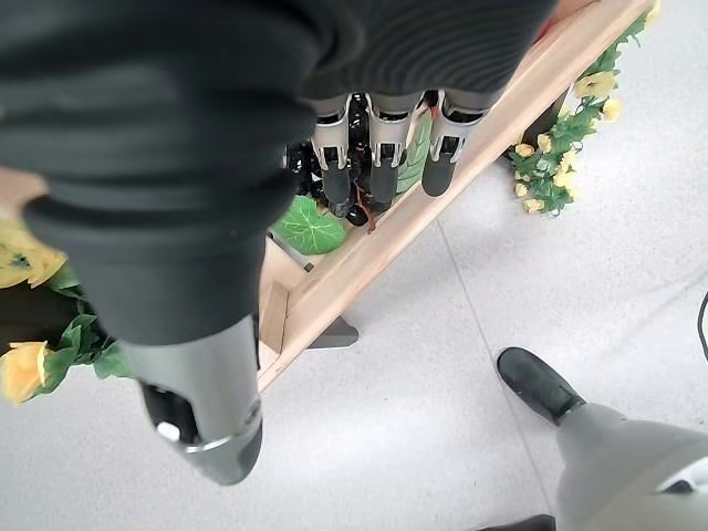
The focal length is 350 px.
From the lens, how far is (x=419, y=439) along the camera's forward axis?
0.646 metres

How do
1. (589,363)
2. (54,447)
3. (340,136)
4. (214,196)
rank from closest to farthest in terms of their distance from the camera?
(214,196) < (340,136) < (589,363) < (54,447)

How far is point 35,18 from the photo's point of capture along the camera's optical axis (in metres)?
0.037

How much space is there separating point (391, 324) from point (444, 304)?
10.7 centimetres

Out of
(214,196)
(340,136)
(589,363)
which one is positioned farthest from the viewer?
(589,363)

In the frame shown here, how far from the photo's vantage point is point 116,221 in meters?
0.049

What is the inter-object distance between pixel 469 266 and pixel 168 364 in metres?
0.656

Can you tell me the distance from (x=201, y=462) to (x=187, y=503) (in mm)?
864

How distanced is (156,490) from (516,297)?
86.3cm

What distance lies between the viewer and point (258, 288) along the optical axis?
0.068 meters

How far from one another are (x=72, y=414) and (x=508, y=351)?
101.8 cm

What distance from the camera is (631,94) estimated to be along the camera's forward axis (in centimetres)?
62.6

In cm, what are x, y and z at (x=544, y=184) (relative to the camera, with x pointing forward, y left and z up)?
(60.5, -35.8, 17.0)

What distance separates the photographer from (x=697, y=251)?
0.578 metres

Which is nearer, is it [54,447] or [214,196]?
[214,196]

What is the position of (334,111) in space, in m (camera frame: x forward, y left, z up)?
(0.144, 0.001, 0.071)

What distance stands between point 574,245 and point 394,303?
33.2 cm

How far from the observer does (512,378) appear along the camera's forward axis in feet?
1.970

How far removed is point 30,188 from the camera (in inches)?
8.16

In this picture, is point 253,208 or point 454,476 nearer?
point 253,208

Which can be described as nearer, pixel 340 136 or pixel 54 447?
pixel 340 136

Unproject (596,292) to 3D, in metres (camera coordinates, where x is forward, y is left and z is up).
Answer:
(0.603, -0.447, -0.018)

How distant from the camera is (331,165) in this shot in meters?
0.175
